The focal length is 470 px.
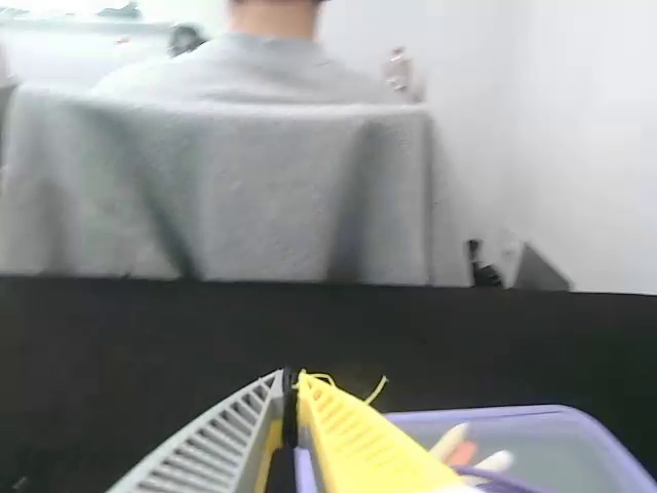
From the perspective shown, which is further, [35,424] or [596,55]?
[596,55]

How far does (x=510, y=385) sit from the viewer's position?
38.7 cm

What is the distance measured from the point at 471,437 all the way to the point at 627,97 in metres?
1.15

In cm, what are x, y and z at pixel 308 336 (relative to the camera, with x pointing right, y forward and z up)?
(-0.8, 43.5, -8.8)

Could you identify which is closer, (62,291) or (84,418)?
(84,418)

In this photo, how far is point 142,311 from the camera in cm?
46.5

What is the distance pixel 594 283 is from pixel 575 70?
0.64m

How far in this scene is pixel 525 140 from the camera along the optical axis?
1678 mm

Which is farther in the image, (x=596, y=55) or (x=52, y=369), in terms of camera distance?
(x=596, y=55)

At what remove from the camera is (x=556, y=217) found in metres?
1.43

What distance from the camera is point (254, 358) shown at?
409mm

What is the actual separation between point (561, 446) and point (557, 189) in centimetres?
127.7

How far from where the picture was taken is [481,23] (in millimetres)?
1616

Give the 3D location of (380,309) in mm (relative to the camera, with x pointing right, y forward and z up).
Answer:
(64, 472, -68)

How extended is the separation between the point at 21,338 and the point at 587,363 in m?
0.51

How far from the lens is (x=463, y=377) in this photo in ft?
1.29

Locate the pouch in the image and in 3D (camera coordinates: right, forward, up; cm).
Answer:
(534, 452), at (15.2, 32.7, -14.7)

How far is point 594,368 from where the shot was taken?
409 millimetres
